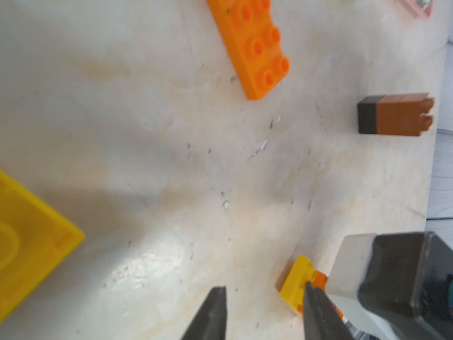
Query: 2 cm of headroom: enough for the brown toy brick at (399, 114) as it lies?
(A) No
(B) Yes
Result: A
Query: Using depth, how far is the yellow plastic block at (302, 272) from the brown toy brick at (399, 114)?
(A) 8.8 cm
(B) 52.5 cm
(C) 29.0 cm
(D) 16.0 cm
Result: D
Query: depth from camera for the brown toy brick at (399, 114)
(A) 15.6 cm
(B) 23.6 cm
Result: B
